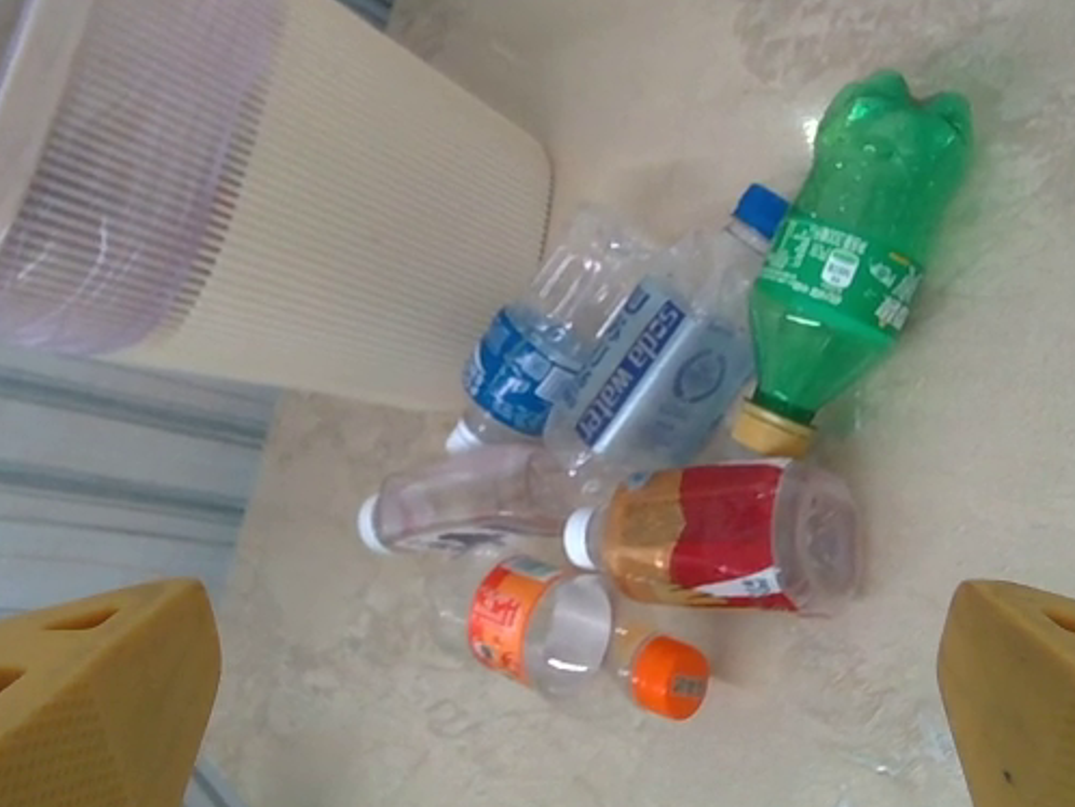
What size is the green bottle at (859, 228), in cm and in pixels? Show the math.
Physical span ≈ 15.1 cm
Edge pixels: (769, 453), (913, 97)
Span in the image = √((913 − 769)² + (453 − 97)²) = 384 px
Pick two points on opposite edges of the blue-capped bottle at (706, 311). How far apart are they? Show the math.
Physical span ≈ 14.8 cm
Edge pixels: (601, 472), (781, 198)
Span in the image = √((781 − 601)² + (472 − 198)²) = 328 px
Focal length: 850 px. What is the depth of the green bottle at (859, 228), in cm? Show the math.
Distance = focal length × physical span ÷ span in the image = 850 × 15.1 ÷ 384 = 33.4 cm
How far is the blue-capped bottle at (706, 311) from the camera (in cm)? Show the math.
Distance = focal length × physical span ÷ span in the image = 850 × 14.8 ÷ 328 = 38.4 cm
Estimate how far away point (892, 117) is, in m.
0.331
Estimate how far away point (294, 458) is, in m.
0.716
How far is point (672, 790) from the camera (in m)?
0.373
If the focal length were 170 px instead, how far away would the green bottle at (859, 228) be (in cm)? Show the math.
Distance = focal length × physical span ÷ span in the image = 170 × 15.1 ÷ 384 = 6.7 cm
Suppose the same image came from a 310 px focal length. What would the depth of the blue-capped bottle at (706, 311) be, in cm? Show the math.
Distance = focal length × physical span ÷ span in the image = 310 × 14.8 ÷ 328 = 14.0 cm
